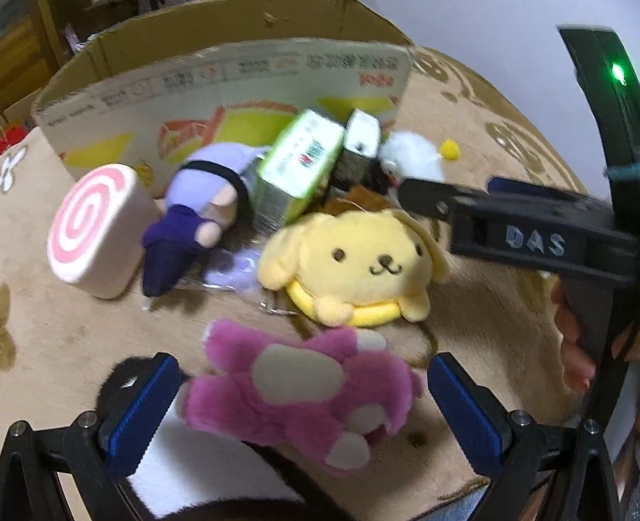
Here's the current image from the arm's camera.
Give me the depth of the point at column 291, row 23. Round it.
Answer: 22 cm
From this vantage point, how far off is the point at column 279, row 318? Round it.
Answer: 17 cm
Camera-to-point at column 123, row 304 range? Round it.
Answer: 16 cm
Give me the depth of the point at column 162, row 213. Round it.
Answer: 20 cm
